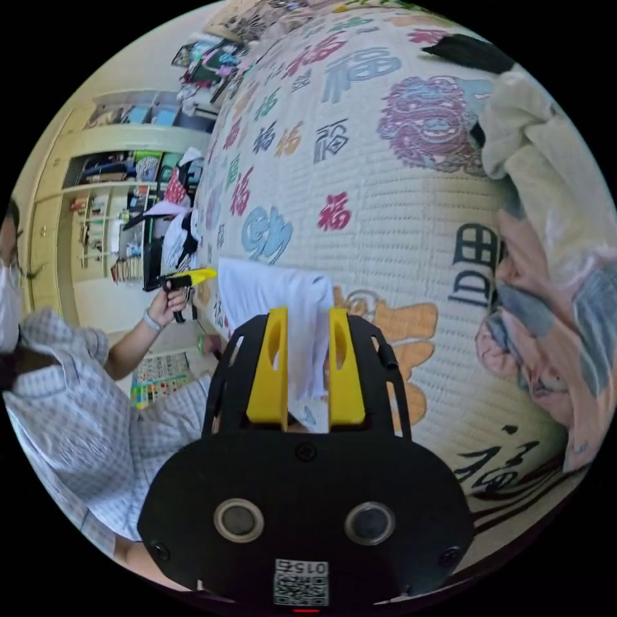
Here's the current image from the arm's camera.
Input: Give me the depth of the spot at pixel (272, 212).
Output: The depth is 24.2 cm.
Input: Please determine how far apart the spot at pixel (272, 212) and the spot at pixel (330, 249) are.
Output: Around 12.8 cm, point to point.
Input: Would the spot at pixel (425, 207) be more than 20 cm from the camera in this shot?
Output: no
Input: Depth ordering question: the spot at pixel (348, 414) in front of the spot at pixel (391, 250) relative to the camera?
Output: yes
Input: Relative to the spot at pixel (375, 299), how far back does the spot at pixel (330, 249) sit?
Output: It's 2.5 cm deeper.
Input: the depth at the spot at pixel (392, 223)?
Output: That's 13.4 cm.
